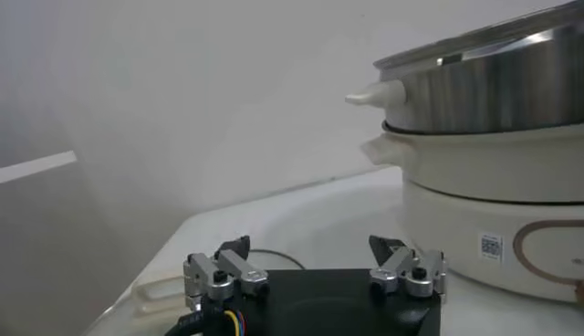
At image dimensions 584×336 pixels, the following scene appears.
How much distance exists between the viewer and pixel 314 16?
59.4cm

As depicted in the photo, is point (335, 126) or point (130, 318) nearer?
point (130, 318)

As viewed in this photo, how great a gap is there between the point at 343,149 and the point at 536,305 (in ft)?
1.522

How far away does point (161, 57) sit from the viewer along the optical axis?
1.989ft

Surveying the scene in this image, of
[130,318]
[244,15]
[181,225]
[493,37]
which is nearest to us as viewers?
[493,37]

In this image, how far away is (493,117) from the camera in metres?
0.206

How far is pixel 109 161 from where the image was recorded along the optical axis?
2.161ft

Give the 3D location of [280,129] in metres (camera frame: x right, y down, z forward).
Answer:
(-0.031, -0.090, 0.649)

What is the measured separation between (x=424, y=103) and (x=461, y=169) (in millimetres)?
61

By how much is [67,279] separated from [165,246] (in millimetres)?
393

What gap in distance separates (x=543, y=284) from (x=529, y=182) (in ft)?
0.258

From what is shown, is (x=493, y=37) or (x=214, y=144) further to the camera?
(x=214, y=144)

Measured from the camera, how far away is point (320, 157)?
2.185 feet

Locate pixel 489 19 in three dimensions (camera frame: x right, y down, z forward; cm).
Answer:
(39.6, -30.7, 60.3)

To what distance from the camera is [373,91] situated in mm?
276

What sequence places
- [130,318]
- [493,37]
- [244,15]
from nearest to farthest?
1. [493,37]
2. [130,318]
3. [244,15]

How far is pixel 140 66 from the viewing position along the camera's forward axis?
609 millimetres

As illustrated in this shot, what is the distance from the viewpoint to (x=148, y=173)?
66.8cm

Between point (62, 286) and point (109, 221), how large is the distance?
8.94 inches

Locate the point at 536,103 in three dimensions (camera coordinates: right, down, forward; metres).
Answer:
(0.154, -0.043, 0.189)

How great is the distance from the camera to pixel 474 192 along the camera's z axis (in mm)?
238

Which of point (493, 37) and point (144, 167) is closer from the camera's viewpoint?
point (493, 37)

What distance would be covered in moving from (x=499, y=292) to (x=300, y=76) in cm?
50.2
